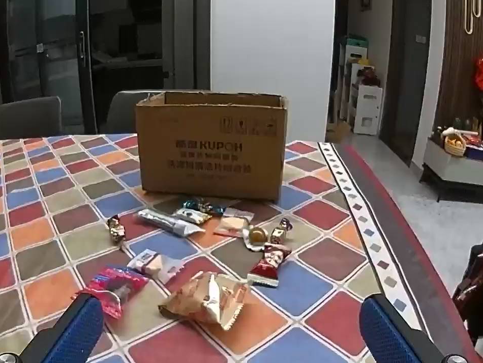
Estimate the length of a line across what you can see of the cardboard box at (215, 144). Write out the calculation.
Physical size ≈ 22.6 cm
Edges: (138, 140), (284, 148)
Size in the image = √((284 - 138)² + (148 - 140)²) = 146 px
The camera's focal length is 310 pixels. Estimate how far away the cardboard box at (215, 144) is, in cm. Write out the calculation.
Distance = focal length × physical size / size in the image = 310 × 22.6 / 146 = 48.0 cm
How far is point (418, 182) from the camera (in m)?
2.321
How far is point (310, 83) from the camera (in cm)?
141.9
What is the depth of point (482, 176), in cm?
184.7
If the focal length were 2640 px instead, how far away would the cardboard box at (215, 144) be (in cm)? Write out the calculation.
Distance = focal length × physical size / size in the image = 2640 × 22.6 / 146 = 408.7 cm
